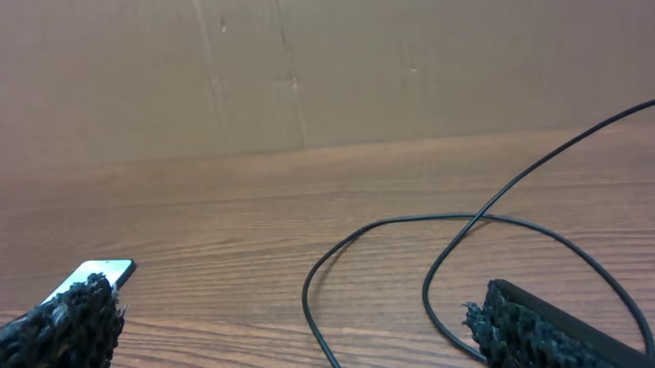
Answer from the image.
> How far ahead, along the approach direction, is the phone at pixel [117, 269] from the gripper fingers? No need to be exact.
10 in more.
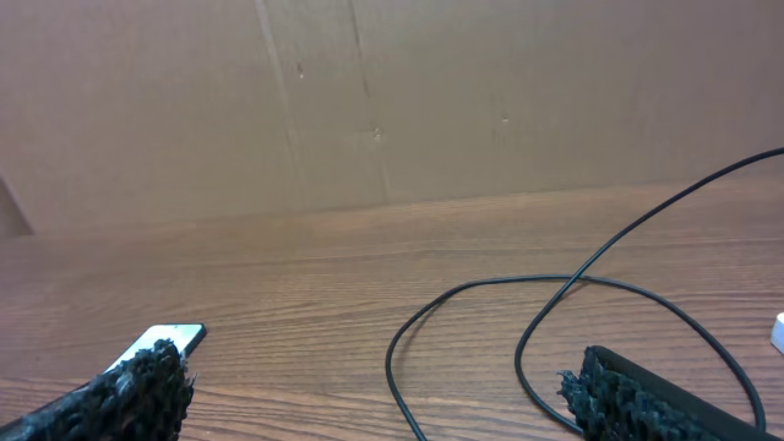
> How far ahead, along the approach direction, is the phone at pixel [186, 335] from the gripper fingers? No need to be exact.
10 in more.
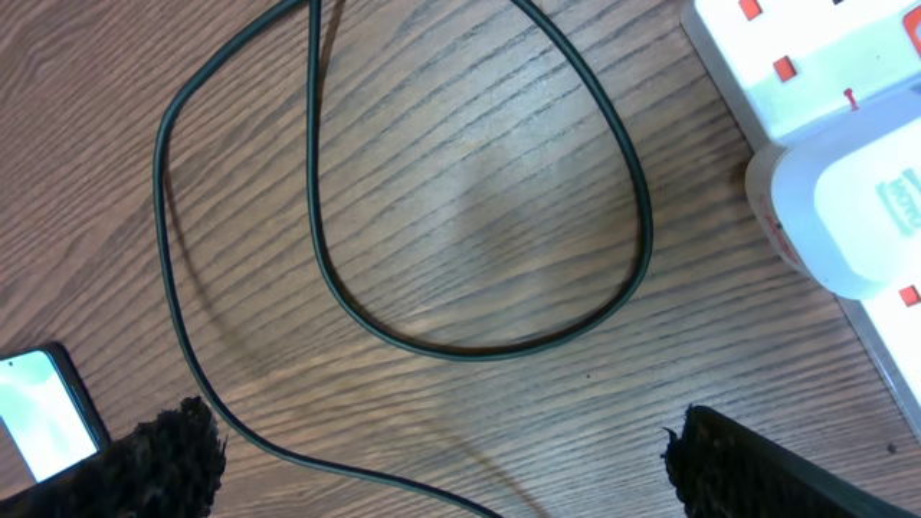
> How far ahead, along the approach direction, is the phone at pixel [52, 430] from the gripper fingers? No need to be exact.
6 in more.
